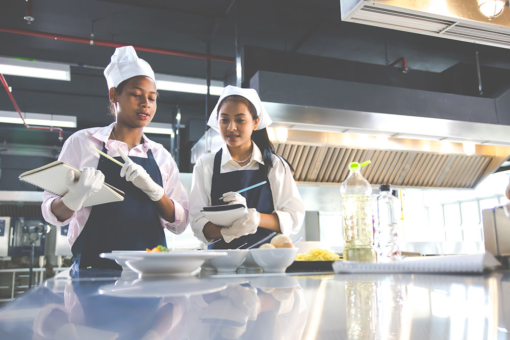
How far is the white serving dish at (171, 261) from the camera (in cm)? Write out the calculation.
Opposite edges: (100, 256), (226, 255)
Actual size ≈ 28.8 cm
Size in the image = √((226 - 100)² + (256 - 255)²) = 126 px
Focal length ≈ 390 px
Depth = focal length × actual size / size in the image = 390 × 28.8 / 126 = 89.1 cm
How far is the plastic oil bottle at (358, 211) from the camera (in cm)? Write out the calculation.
Opposite edges: (355, 161), (359, 261)
Actual size ≈ 27.6 cm
Size in the image = √((359 - 355)² + (261 - 161)²) = 100 px
Depth = focal length × actual size / size in the image = 390 × 27.6 / 100 = 107.6 cm
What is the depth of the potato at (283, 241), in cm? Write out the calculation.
Opposite edges: (270, 242), (292, 242)
Actual size ≈ 6.1 cm
Size in the image = 292 - 270 = 22 px
Depth = focal length × actual size / size in the image = 390 × 6.1 / 22 = 108.1 cm
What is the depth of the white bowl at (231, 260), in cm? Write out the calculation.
Opposite edges: (209, 260), (245, 260)
Actual size ≈ 9.8 cm
Size in the image = 245 - 209 = 36 px
Depth = focal length × actual size / size in the image = 390 × 9.8 / 36 = 106.2 cm
